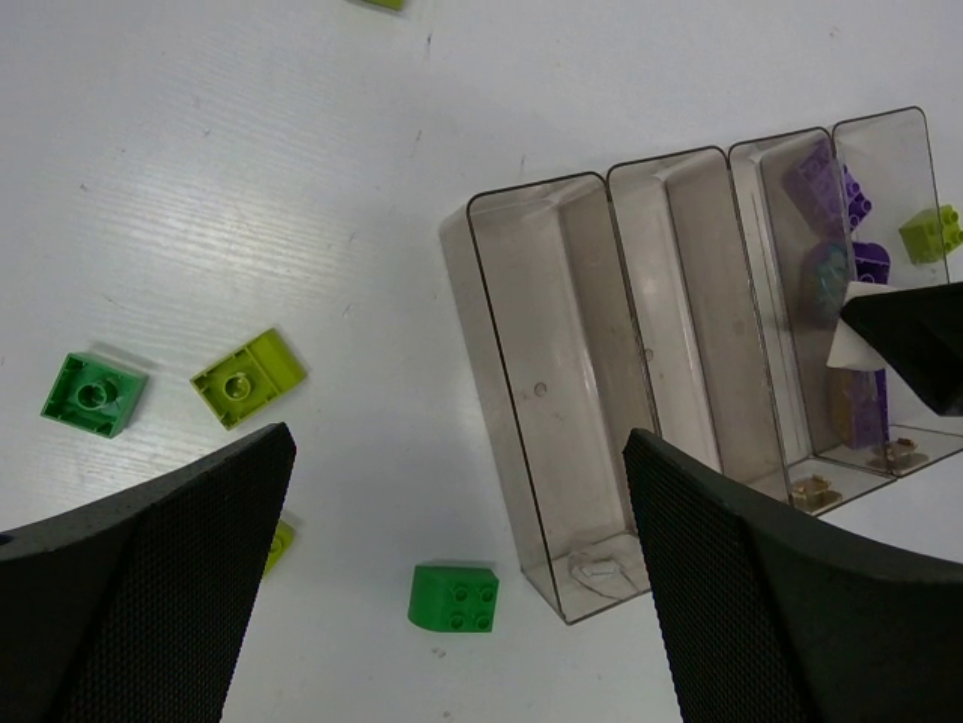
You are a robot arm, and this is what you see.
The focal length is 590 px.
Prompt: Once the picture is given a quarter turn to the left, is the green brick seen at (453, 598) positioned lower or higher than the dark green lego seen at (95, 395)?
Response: Higher

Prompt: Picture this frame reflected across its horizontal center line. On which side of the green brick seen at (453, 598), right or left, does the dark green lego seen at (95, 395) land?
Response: Left

